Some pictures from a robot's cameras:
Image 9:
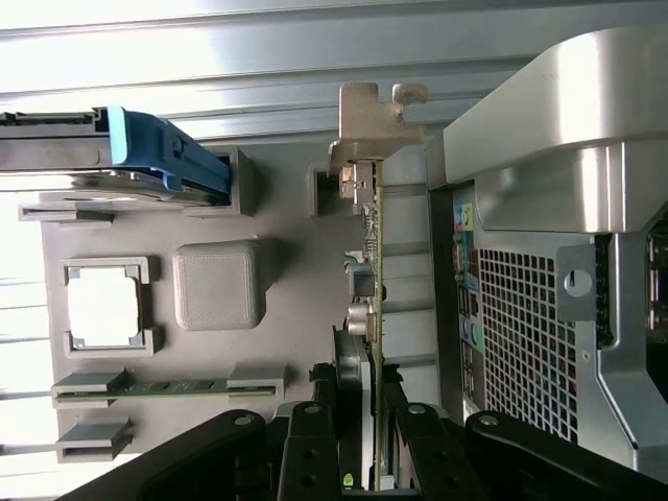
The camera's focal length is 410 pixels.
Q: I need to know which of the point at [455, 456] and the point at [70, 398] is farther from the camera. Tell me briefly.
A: It would be the point at [70, 398].
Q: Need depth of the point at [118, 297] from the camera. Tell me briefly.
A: It's 0.259m away.
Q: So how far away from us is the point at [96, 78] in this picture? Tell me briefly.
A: Maybe 0.273m.
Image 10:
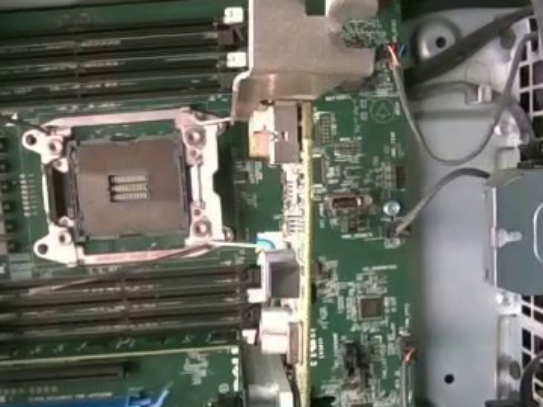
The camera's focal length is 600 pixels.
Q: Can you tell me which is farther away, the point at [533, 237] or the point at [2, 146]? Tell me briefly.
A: The point at [2, 146].
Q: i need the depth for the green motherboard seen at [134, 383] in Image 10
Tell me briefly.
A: Roughly 0.308m.
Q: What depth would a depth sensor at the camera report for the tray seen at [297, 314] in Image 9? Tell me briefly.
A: It's about 0.279m away.
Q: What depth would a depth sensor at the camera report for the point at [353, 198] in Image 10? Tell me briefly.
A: About 0.300m from the camera.
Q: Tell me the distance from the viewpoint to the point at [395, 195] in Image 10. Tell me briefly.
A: That's 0.313m.
